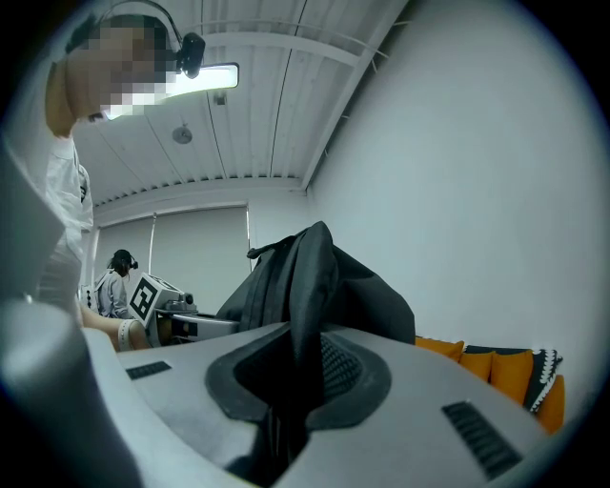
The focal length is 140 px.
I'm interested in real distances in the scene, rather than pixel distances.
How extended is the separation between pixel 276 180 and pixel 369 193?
1.566 metres

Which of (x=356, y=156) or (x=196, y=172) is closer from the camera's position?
(x=356, y=156)

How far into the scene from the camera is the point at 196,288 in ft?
5.572

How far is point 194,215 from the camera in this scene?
1.922m

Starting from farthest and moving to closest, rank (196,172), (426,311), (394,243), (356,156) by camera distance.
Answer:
(196,172) → (356,156) → (394,243) → (426,311)

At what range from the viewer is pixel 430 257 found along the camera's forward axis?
27.44 inches

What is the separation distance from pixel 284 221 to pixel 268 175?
2.654 feet

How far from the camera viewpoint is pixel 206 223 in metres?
1.947

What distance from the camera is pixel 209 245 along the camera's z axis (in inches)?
74.25

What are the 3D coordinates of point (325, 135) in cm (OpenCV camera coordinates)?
(22.7, -122.2, 139.4)

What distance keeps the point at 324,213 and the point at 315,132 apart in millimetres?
1059

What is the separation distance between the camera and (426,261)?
723 mm

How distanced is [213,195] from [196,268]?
1106 mm

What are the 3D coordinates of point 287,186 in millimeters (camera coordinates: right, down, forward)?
(-291, -933, 2223)

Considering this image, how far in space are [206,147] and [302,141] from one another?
1213mm

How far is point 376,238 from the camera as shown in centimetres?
111.6

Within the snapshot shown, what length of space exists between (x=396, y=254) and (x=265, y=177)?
2.112m

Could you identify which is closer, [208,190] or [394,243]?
[394,243]

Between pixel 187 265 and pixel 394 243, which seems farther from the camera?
pixel 187 265

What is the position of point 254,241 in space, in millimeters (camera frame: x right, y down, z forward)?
(-691, -33, 1912)

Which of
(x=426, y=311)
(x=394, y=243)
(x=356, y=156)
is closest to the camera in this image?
(x=426, y=311)

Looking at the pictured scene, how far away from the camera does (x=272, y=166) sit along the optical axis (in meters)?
1.958

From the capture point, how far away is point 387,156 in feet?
3.012
